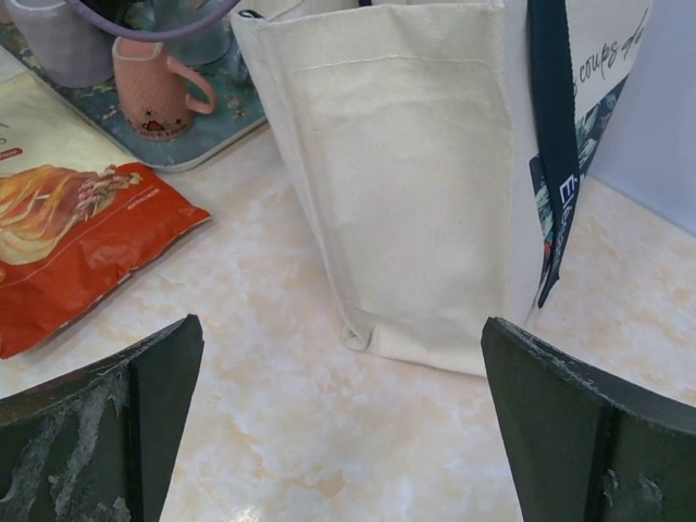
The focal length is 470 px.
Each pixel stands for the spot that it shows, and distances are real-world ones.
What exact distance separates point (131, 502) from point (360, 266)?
247mm

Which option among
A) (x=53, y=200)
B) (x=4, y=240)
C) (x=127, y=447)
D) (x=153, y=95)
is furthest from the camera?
(x=153, y=95)

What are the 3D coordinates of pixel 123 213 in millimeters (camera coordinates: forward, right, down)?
(424, -202, -42)

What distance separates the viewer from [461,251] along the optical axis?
0.30 m

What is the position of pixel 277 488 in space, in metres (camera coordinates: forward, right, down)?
(0.329, -0.049, 0.160)

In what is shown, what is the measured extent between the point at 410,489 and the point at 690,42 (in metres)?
0.45

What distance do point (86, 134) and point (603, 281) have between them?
0.53 metres

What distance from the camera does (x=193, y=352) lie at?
13.9 centimetres

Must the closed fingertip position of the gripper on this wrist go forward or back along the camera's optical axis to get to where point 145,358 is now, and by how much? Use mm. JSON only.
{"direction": "back", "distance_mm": 41}

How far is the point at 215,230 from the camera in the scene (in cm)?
44.5

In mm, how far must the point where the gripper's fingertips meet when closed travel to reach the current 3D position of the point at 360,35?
178

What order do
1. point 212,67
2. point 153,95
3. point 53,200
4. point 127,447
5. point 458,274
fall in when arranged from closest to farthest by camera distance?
point 127,447 < point 458,274 < point 53,200 < point 153,95 < point 212,67

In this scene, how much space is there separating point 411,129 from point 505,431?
0.628 feet

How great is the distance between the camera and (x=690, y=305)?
0.44 m

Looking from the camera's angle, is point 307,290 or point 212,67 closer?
point 307,290

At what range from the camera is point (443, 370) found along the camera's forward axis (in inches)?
15.22

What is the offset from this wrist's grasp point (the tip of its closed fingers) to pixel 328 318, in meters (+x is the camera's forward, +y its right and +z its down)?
(0.255, -0.014, 0.027)

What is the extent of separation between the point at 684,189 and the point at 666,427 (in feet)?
1.75

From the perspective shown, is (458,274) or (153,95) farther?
(153,95)

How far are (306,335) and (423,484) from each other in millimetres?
146

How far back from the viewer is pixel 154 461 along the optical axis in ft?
0.37

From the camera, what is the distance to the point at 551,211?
0.31 meters

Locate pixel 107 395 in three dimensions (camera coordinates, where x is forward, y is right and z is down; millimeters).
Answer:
(91, -47, 26)

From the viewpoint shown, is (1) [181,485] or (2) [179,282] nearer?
(1) [181,485]

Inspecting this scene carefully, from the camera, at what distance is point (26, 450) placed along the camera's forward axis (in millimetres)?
69

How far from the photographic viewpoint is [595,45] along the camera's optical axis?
0.29 metres

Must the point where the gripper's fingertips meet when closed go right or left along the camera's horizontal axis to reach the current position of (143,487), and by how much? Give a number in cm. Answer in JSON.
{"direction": "left", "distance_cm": 4.5}
